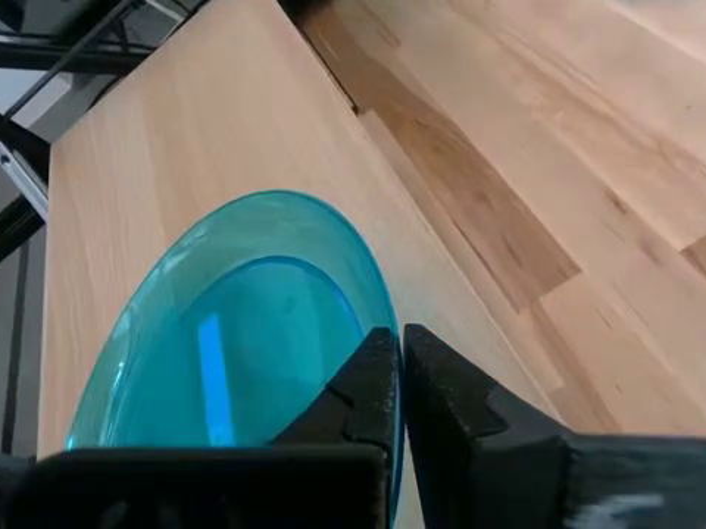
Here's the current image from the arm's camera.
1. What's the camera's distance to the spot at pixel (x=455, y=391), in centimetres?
I'd estimate 7.3 centimetres.
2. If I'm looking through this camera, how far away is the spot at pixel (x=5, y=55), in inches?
Somewhere near 19.1 inches.
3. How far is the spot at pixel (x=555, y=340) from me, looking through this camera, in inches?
10.5 inches.
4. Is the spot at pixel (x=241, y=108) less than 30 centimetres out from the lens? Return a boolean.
True
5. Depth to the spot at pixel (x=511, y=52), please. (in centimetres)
37.2 centimetres from the camera.
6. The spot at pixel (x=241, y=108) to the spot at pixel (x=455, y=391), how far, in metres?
Just about 0.210 metres.
